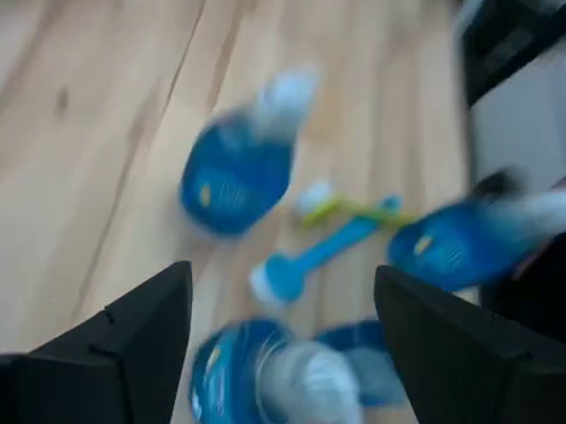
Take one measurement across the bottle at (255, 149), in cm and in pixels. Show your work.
Physical span ≈ 6.7 cm
Edge pixels: (202, 134), (292, 160)
Apparent span = sqrt((292 - 202)^2 + (160 - 134)^2) = 94 px
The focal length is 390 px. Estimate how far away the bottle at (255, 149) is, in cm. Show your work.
Depth = focal length * physical span / apparent span = 390 * 6.7 / 94 = 27.8 cm
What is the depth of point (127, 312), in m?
0.07
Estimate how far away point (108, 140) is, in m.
0.35
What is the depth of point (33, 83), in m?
0.34
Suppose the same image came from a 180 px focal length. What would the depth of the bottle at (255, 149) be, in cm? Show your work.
Depth = focal length * physical span / apparent span = 180 * 6.7 / 94 = 12.8 cm
